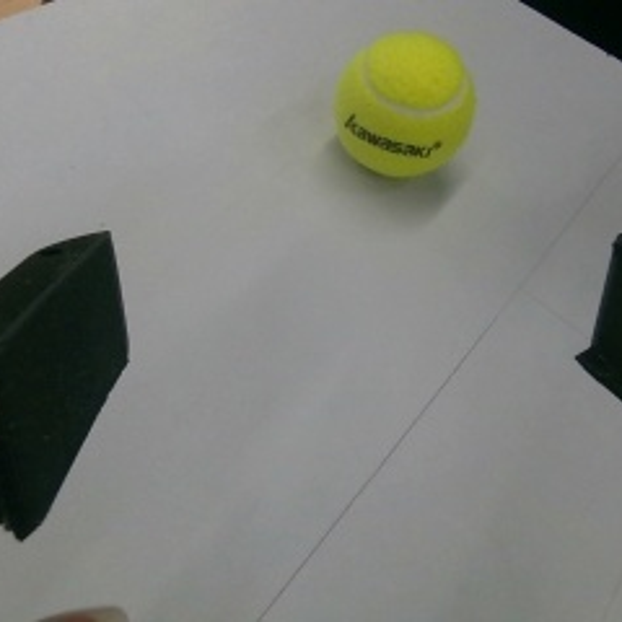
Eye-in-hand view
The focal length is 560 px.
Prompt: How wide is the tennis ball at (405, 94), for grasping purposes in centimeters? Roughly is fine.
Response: 6

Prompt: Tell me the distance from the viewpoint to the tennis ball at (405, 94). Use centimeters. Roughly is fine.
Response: 24

